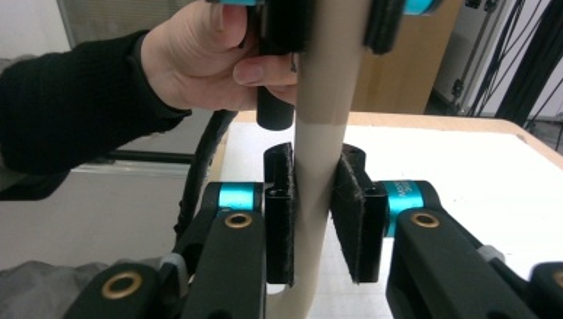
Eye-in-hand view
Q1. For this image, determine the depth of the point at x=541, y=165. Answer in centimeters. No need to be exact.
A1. Estimated at 49 cm.

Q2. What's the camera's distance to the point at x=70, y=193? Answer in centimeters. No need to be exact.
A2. The camera is 144 cm from the point at x=70, y=193.

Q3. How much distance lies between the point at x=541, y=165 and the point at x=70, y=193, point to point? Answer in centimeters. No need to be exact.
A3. Approximately 168 cm.

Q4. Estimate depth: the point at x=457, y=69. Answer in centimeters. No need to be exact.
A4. About 207 cm from the camera.

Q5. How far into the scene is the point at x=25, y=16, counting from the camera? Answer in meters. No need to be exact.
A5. It's 1.45 m away.

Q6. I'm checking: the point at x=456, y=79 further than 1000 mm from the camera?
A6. yes

